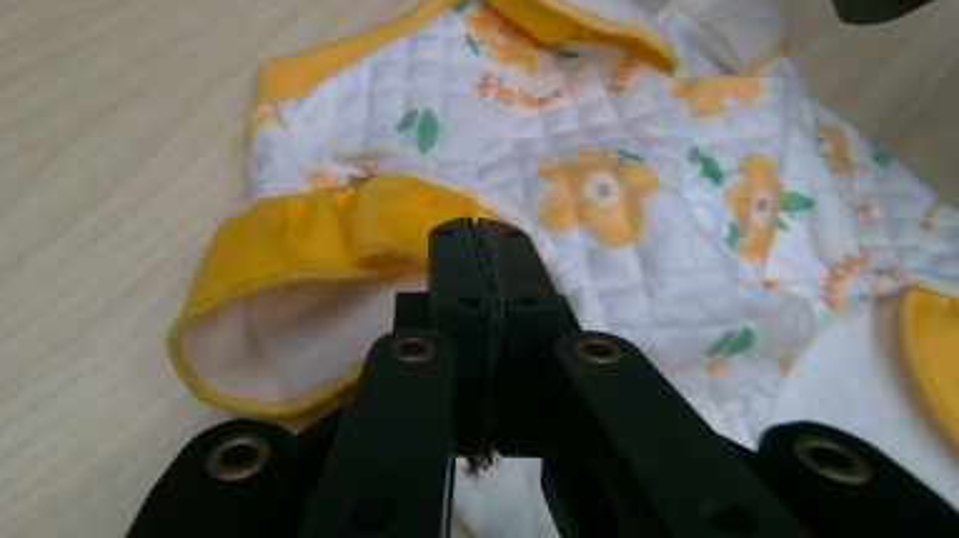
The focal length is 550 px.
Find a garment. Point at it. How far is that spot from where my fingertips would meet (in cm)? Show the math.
Where the fingertips would meet: pixel (474, 274), depth ≈ 11.4 cm
Garment: pixel (582, 106), depth ≈ 16.3 cm
Ahead = object depth - fingertip depth = 16.3 - 11.4 = 4.9 cm
Right of the fingertips ≈ 3.7 cm
Down from the fingertips ≈ -4.7 cm
Distance = √(ahead² + right² + down²) = √(4.9² + 3.7² + (-4.7)²) = 7.7 cm
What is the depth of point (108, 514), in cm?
12.7
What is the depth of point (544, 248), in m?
0.130
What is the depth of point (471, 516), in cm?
11.8
